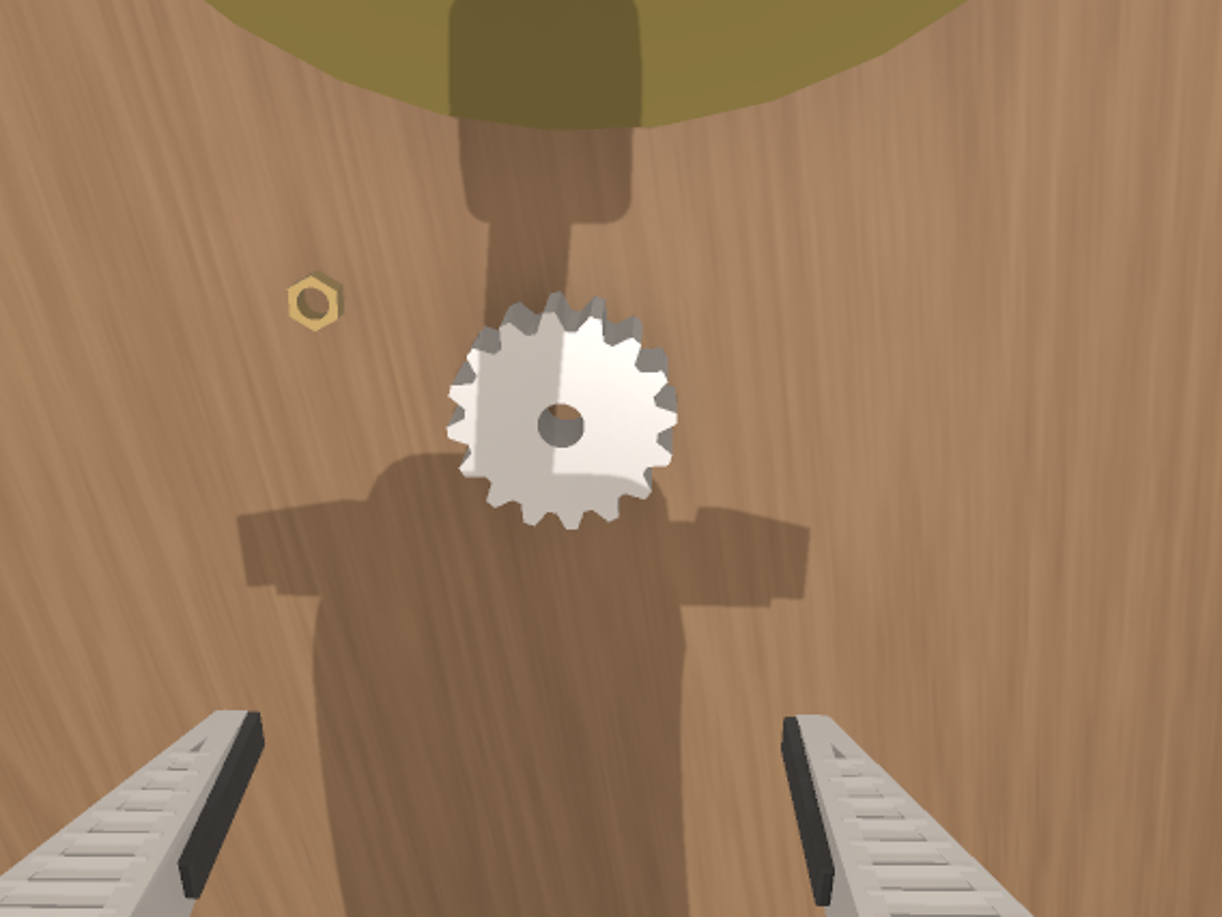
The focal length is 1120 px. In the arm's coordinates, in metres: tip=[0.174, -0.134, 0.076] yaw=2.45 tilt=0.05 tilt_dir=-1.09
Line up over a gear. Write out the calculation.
Gear: pixel (547, 442)
Spot straight below the gripper: (570, 477)
Error right in the picture: about -0.004 m
Error up in the picture: about 0.007 m
Picture right, in the arm's axes = (cos(yaw), sin(yaw)) = (cos(2.45), sin(2.45)) = (-0.770, 0.638)
Picture up, in the arm's axes = (-sin(yaw), cos(yaw)) = (-0.638, -0.770)
Move = error right * picture right + error up * picture up = -0.004 * (-0.770, 0.638) + 0.007 * (-0.638, -0.770) = (-0.001, -0.008) m
Goal = tip + move = (0.174, -0.134) + (-0.001, -0.008) = (0.173, -0.142) m
Length of the move = sqrt((-0.001)^2 + (-0.008)^2) = 0.008 m
Lined up before the move (within 0.02 m)? 0.008 < 0.02, so yes
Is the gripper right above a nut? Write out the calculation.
Nut: pixel (302, 308)
Spot straight below the gripper: (570, 477)
Error right in the picture: about -0.054 m
Error up in the picture: about 0.029 m
Picture right, in the arm's axes = (cos(yaw), sin(yaw)) = (cos(2.45), sin(2.45)) = (-0.770, 0.638)
Picture up, in the arm's axes = (-sin(yaw), cos(yaw)) = (-0.638, -0.770)
Move = error right * picture right + error up * picture up = -0.054 * (-0.770, 0.638) + 0.029 * (-0.638, -0.770) = (0.023, -0.057) m
Goal = tip + move = (0.174, -0.134) + (0.023, -0.057) = (0.197, -0.191) m
Length of the move = sqrt(0.023^2 + (-0.057)^2) = 0.061 m
Lined up (within 0.02 m)? 0.061 >= 0.02, so no
